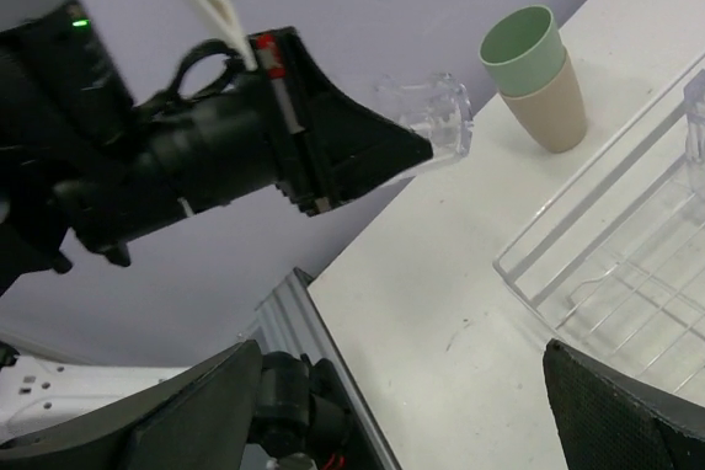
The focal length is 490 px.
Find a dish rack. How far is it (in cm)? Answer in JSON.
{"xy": [662, 282], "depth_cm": 43.1}
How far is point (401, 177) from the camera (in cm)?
32.0
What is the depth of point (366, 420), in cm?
53.9
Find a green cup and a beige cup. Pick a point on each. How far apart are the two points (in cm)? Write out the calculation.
Green cup: at (532, 36), depth ≈ 49.0 cm
Beige cup: at (550, 112), depth ≈ 50.8 cm
Offset in the image plane ≈ 7.6 cm
Depth offset = 50.8 − 49.0 = 1.8 cm
Straight-line distance = √(offset in the image plane² + depth offset²) = √(7.6² + 1.8²) = 7.8 cm
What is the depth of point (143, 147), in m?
0.23
